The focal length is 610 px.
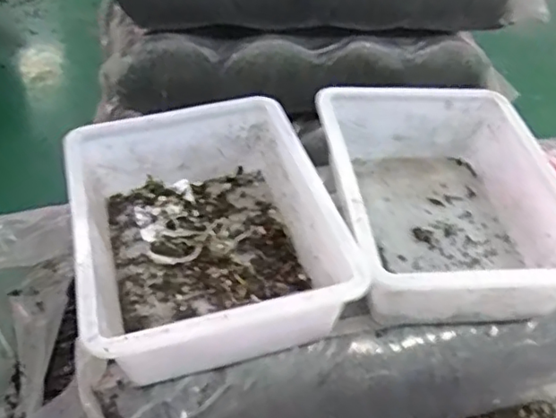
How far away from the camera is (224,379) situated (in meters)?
0.661

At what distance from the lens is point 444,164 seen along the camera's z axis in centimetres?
95.2

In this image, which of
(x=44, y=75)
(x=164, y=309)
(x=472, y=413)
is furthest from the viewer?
(x=44, y=75)

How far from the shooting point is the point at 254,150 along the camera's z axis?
0.885 m

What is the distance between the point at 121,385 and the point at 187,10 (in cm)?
85.9

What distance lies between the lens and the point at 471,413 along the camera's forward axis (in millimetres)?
804

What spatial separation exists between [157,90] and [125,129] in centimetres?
49.3

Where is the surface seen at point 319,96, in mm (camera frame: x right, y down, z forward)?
(58, -157, 859)

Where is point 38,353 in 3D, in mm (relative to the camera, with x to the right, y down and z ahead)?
(-436, 263, 1127)

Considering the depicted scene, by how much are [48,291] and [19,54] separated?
70.37 inches

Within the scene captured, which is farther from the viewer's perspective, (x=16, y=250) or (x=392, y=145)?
(x=16, y=250)

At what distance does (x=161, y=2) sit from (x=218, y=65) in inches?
6.53

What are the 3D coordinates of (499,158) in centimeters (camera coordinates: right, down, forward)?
(31.7, -7.3, 87.3)

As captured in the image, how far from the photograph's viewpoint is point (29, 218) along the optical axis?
1.094 meters

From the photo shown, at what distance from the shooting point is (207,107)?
2.730 ft

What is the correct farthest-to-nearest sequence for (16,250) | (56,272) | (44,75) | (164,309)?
(44,75) > (56,272) > (16,250) > (164,309)

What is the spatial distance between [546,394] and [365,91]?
491mm

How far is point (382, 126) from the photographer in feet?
3.053

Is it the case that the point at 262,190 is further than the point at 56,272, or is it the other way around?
the point at 56,272

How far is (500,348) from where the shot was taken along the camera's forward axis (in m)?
0.747

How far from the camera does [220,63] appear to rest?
127.4 centimetres

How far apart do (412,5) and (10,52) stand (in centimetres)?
198.5

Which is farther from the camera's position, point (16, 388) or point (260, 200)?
point (16, 388)
